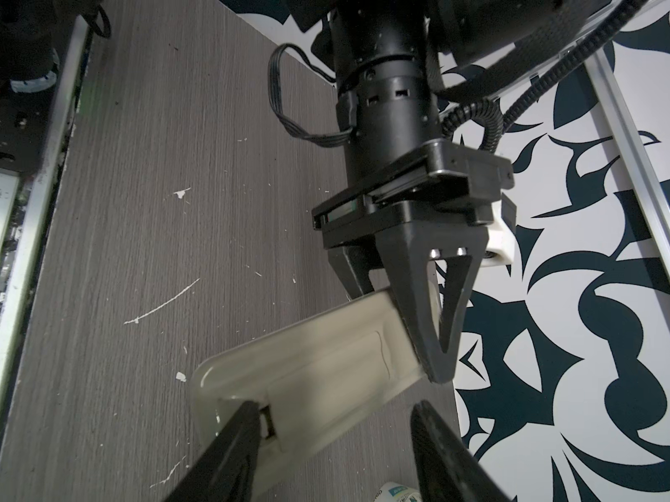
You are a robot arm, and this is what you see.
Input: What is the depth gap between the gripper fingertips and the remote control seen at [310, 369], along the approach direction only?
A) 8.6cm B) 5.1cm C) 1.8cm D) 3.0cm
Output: C
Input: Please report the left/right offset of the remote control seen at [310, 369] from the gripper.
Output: Left by 0.9cm.
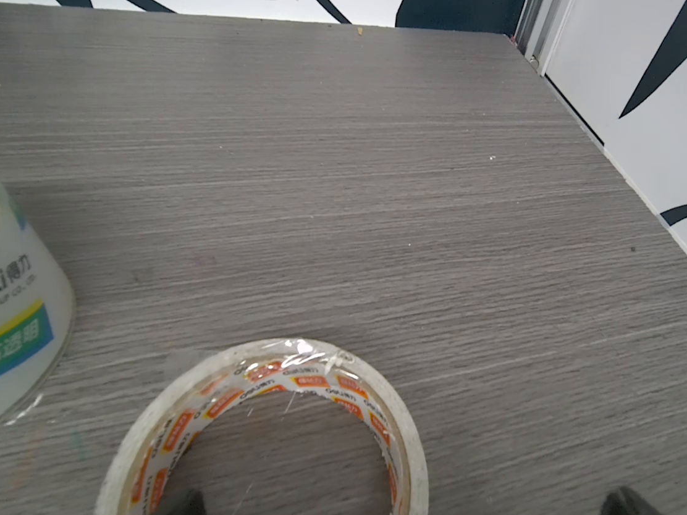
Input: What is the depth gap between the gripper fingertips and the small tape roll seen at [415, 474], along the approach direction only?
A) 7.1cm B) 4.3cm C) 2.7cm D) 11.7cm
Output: C
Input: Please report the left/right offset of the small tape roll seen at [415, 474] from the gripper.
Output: Right by 0.4cm.
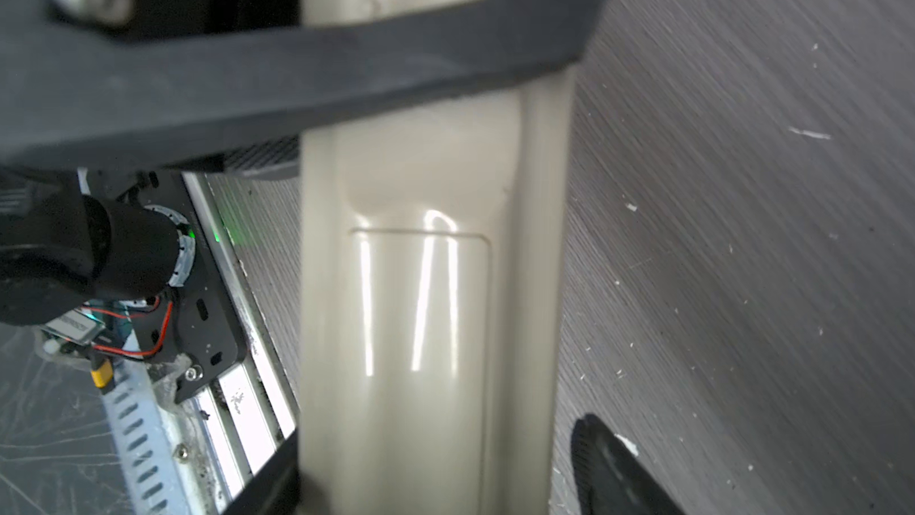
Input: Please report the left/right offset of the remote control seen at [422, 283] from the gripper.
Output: Left by 0.4cm.
